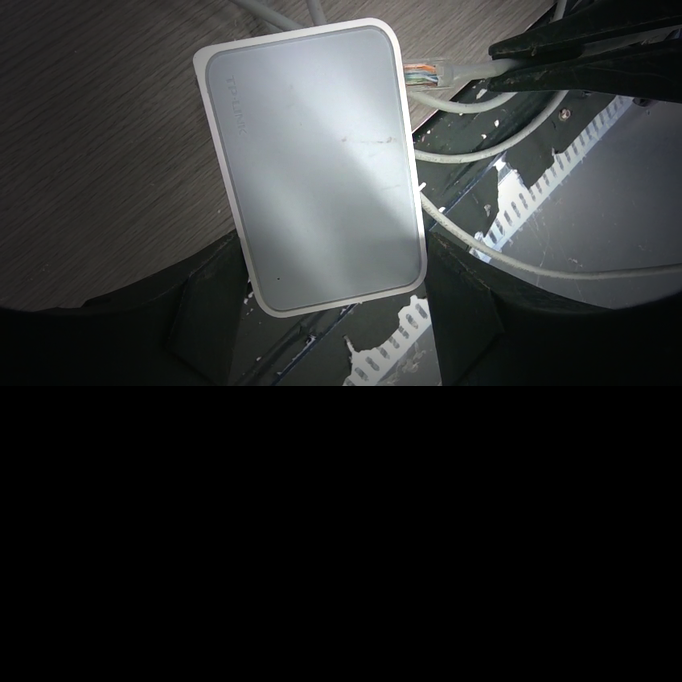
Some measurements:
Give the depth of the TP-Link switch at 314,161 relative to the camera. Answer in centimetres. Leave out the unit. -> 12.3
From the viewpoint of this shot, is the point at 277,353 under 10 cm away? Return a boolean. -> false
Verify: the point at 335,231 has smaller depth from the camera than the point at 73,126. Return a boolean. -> true
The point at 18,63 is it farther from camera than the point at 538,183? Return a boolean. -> false
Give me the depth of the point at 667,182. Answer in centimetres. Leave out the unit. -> 38.2
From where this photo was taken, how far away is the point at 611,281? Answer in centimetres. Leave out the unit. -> 36.5
